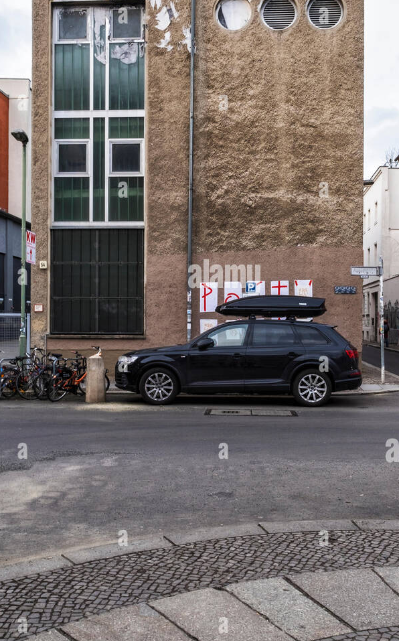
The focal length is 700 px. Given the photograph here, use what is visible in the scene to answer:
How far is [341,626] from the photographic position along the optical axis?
3.57 m

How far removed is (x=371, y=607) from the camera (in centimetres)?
379

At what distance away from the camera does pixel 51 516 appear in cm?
575

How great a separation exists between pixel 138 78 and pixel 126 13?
73.2 inches

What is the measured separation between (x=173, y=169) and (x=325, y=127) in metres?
4.31

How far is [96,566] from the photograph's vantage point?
450 cm

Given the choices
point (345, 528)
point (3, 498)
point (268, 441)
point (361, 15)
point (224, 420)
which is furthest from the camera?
point (361, 15)

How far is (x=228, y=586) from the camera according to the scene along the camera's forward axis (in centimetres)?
411

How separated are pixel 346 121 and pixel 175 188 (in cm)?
501

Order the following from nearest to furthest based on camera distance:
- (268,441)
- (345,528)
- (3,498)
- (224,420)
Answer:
(345,528) < (3,498) < (268,441) < (224,420)

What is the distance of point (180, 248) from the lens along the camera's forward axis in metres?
19.3

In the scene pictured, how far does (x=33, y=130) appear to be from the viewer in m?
19.7

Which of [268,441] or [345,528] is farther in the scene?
[268,441]

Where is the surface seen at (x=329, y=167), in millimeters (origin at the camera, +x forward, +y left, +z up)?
(19005, -3564, 4197)

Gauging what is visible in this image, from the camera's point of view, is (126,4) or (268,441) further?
(126,4)

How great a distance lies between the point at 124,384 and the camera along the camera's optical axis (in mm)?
13873

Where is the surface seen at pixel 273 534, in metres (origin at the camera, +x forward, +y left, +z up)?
(5.16, -0.54, -1.57)

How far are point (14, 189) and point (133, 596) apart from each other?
2145 inches

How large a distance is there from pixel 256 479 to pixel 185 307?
1244 cm

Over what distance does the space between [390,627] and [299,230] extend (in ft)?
52.9

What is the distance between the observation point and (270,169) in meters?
19.2

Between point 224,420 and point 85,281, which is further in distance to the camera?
point 85,281

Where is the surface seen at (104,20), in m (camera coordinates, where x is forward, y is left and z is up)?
(19.70, 2.68, 8.44)
